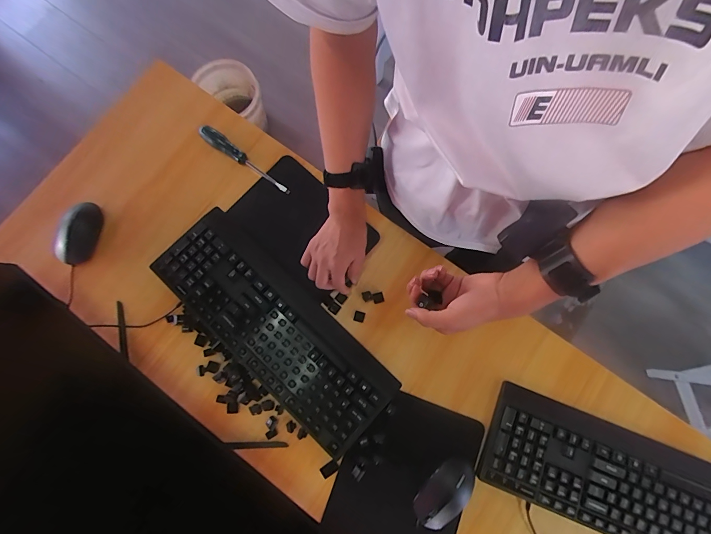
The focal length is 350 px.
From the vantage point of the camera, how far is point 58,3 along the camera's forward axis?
139.8cm

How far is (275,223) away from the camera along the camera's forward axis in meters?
0.61

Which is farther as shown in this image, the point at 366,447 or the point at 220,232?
the point at 220,232

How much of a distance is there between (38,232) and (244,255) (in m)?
0.37

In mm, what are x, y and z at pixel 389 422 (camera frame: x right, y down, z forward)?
(53, 244, 547)

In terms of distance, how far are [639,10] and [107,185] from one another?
738mm

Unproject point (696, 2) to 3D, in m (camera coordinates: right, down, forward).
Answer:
(0.169, -0.131, 0.172)

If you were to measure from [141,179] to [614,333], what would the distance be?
1503 millimetres

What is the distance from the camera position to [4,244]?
589 millimetres

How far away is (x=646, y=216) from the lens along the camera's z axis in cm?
28.5

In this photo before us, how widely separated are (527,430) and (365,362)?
0.868ft

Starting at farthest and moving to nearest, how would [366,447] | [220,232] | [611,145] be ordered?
[220,232] → [366,447] → [611,145]

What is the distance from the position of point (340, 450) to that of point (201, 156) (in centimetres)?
55.6

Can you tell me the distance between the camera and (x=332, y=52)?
1.292ft

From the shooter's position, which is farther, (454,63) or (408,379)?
(408,379)

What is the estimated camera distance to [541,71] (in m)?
0.23

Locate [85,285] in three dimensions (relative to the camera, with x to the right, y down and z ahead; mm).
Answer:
(-454, 30, 585)

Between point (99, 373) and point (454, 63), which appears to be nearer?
point (454, 63)

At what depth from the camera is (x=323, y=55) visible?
39.8cm

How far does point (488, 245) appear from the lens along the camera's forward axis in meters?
0.50

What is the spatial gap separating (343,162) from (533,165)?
0.845 ft

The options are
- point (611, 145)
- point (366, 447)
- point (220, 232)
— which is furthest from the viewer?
point (220, 232)

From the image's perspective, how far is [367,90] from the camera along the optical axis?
42.5 centimetres
